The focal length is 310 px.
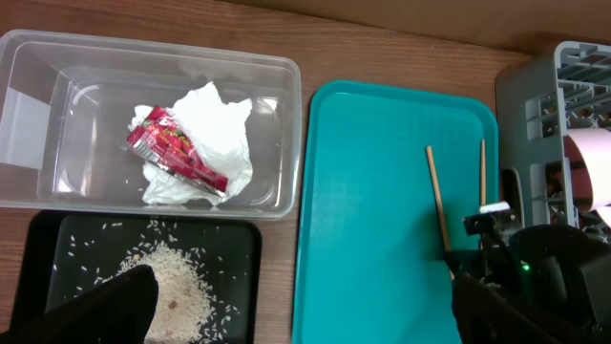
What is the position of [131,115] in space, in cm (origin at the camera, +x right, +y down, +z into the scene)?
(-24.0, -7.9, 42.3)

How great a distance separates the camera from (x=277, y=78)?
404 millimetres

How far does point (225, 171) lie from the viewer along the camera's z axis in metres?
0.412

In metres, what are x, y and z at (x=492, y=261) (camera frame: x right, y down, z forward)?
(0.212, 0.101, 0.352)

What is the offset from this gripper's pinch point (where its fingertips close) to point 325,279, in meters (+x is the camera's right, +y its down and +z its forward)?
(0.027, 0.116, 0.341)

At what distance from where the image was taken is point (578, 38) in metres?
0.492

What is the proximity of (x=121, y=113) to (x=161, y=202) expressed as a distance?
5.57 inches

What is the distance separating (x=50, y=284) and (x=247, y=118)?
1.071ft

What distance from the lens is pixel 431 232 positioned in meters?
0.469

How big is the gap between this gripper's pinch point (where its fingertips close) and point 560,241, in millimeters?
276

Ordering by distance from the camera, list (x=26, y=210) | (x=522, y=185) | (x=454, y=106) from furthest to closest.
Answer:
(x=454, y=106) > (x=522, y=185) > (x=26, y=210)

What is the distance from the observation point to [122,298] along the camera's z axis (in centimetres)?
7.8

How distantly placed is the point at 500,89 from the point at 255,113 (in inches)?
15.83

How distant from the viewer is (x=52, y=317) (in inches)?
2.42

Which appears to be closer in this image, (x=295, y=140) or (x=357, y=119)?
(x=295, y=140)

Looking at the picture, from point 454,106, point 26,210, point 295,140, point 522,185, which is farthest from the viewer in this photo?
point 454,106

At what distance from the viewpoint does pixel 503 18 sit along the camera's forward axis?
45.8 cm

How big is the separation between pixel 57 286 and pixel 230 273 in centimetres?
21.2

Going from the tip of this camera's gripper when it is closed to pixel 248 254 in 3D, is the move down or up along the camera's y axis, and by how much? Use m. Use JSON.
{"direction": "down", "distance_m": 0.078}

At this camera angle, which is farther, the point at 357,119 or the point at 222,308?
the point at 357,119

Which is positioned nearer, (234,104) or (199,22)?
(234,104)

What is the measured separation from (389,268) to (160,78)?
0.419 meters

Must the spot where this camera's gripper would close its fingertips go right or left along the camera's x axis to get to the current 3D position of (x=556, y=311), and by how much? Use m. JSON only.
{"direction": "right", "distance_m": 0.213}

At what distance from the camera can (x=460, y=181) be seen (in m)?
0.486

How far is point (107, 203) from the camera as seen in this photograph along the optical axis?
0.402 meters

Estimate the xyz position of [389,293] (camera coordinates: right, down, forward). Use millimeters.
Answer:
(121, 175, 447)

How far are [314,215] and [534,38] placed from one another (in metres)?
0.458
